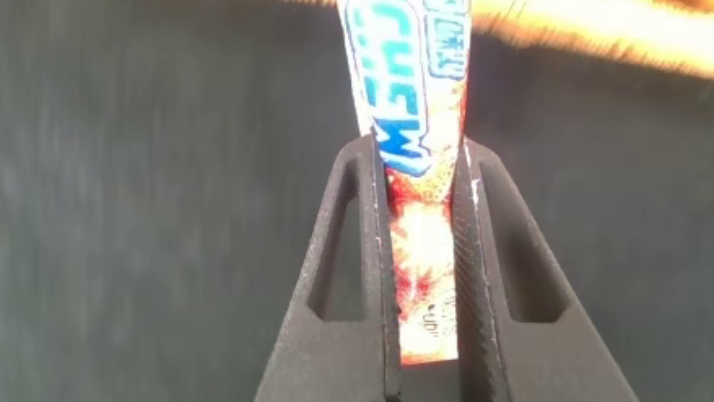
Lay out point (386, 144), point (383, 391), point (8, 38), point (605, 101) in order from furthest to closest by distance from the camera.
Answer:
point (605, 101)
point (8, 38)
point (386, 144)
point (383, 391)

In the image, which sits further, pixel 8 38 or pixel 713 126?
pixel 713 126

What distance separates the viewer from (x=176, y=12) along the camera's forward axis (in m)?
0.222

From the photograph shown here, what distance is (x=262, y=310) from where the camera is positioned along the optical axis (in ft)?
0.839

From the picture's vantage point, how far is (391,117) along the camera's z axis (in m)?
0.112

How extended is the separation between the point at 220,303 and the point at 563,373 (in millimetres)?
200

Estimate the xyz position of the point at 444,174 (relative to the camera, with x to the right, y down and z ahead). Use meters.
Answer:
(0.020, -0.006, 0.119)

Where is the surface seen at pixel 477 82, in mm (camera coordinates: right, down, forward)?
(54, -53, 233)

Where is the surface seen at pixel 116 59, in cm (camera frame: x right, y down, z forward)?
(-10.2, -6.0, 22.5)

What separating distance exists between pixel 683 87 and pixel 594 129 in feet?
0.165

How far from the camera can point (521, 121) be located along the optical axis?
24.0 cm

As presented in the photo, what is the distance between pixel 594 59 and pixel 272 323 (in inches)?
7.76

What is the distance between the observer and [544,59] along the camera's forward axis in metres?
0.236

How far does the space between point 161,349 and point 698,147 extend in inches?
10.93

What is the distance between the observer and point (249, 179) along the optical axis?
9.51 inches

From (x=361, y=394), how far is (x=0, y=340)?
24.0cm

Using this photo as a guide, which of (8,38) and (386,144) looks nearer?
(386,144)

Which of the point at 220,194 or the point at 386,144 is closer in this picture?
the point at 386,144

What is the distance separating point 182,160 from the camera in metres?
0.237

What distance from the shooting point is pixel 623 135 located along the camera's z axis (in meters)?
0.248

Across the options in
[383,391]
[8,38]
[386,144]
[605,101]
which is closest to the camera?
[383,391]

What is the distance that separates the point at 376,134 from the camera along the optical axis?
0.115m

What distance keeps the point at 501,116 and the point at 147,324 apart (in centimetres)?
19.1
